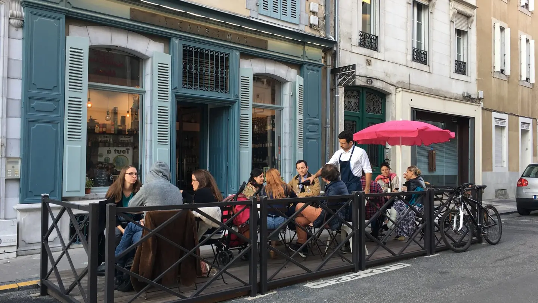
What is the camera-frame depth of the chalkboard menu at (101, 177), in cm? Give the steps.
Opposite edges: (101, 169), (101, 186)
Real size parallel to the image plane ≈ 30.3 cm
Size in pixels = 186 − 169 = 17 px
Focal length ≈ 470 px
Depth = focal length × real size / size in pixels = 470 × 30.3 / 17 = 837.7 cm
